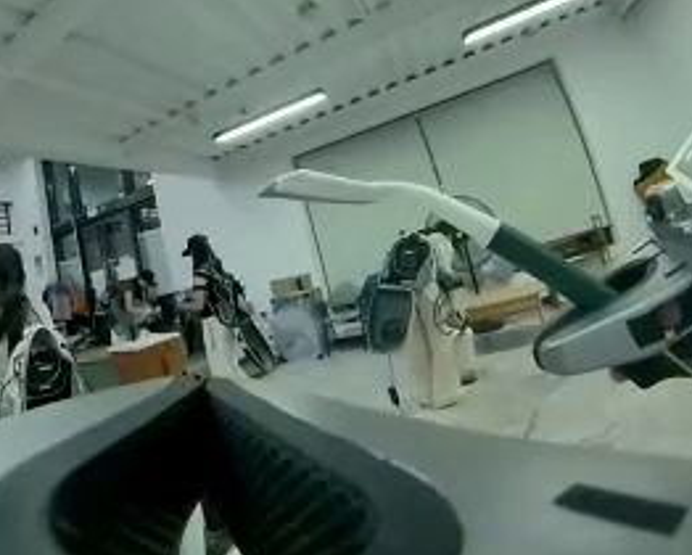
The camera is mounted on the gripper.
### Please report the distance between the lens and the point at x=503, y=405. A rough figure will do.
111 in

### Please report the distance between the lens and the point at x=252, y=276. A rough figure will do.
201 in

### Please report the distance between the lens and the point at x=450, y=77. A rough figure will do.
180 in

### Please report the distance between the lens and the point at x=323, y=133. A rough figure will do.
189 in

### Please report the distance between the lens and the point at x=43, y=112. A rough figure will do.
97 in

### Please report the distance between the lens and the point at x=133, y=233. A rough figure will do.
172 in

